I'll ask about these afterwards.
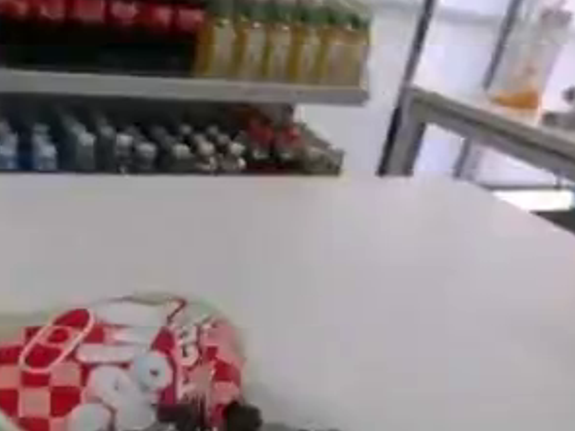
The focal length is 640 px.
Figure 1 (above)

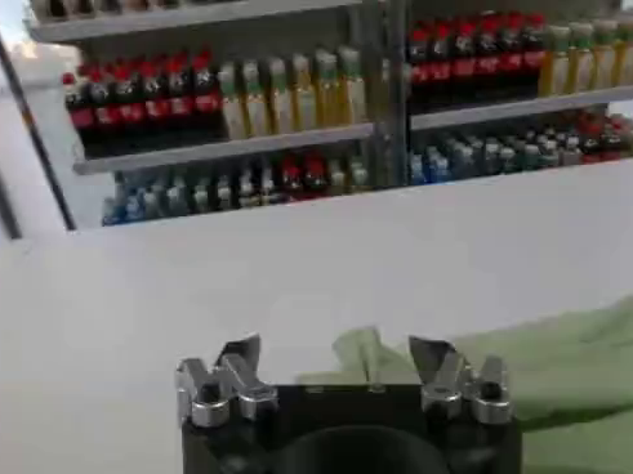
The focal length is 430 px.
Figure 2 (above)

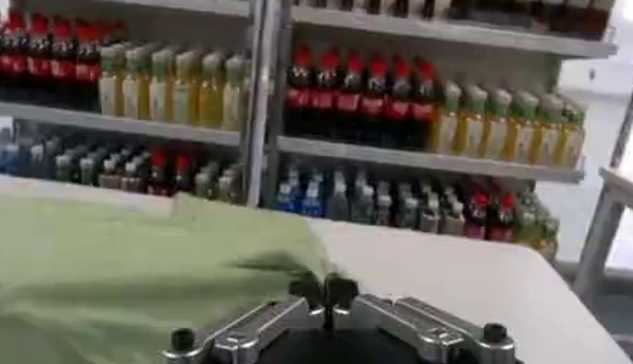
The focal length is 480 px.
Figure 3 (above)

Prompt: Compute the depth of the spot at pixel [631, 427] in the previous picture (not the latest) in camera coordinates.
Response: ~0.8 ft

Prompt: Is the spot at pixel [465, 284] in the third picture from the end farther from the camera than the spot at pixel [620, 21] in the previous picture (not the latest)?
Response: no

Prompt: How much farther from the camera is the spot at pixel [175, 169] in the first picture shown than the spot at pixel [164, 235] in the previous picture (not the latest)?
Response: 2.8 ft

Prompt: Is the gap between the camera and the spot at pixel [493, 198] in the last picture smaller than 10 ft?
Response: yes

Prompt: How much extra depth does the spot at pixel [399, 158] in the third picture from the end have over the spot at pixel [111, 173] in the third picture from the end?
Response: ~0.7 ft

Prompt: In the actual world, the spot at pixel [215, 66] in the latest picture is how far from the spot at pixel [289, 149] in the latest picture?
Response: ~1.0 ft

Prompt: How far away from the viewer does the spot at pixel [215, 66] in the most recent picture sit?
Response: ~4.5 ft

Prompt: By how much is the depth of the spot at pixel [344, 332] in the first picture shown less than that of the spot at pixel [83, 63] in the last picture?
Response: 3.1 ft

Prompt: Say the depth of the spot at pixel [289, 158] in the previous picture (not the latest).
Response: ~4.7 ft

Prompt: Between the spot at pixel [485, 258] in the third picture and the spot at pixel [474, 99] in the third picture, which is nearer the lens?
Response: the spot at pixel [485, 258] in the third picture

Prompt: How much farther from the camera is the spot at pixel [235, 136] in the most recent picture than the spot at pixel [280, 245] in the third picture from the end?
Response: 2.8 ft

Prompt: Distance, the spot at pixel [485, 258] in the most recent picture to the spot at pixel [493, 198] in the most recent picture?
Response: ~2.9 ft

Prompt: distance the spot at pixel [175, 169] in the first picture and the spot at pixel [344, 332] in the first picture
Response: ~3.4 ft

